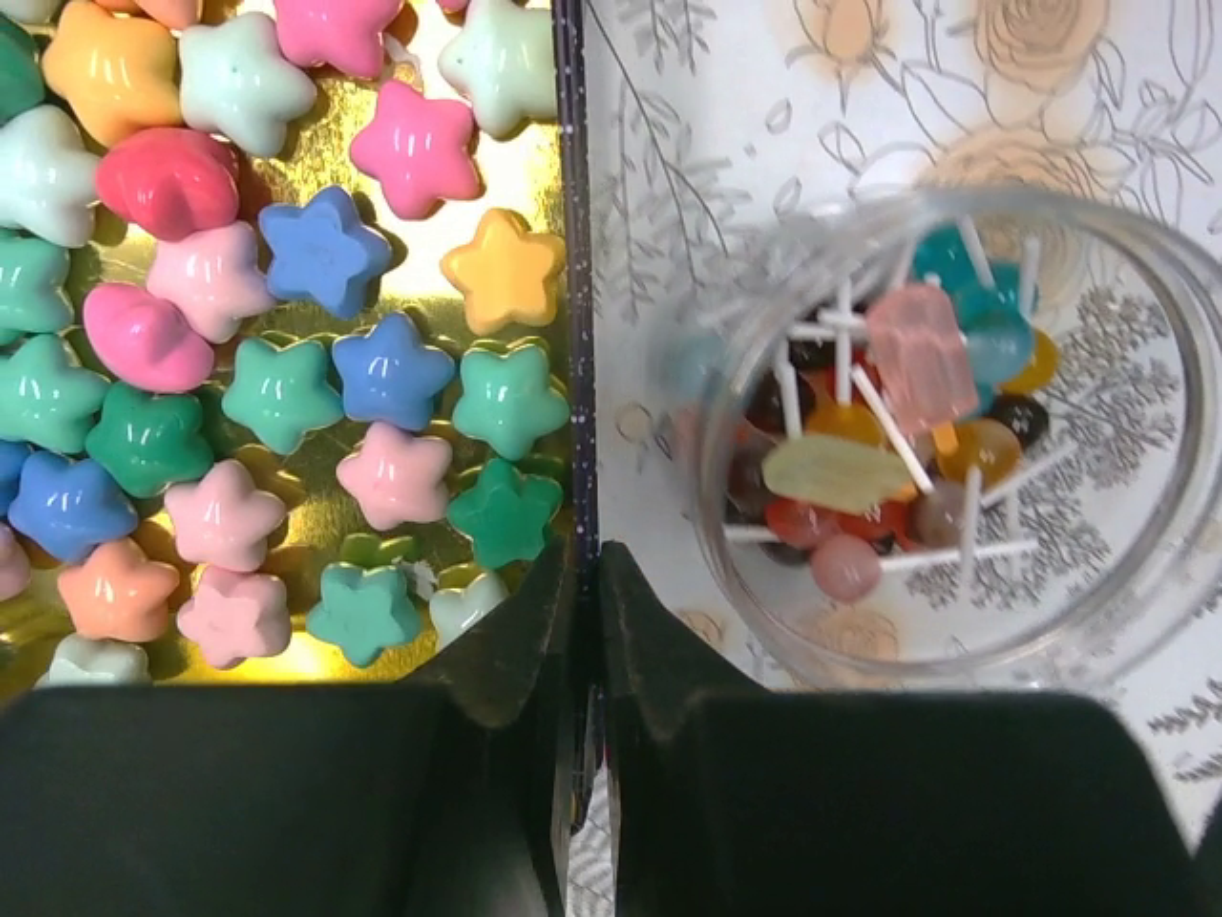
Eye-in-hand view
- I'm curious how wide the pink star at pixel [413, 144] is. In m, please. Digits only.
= 0.021
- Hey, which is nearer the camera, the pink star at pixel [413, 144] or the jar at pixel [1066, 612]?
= pink star
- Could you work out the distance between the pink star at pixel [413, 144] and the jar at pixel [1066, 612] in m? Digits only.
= 0.185
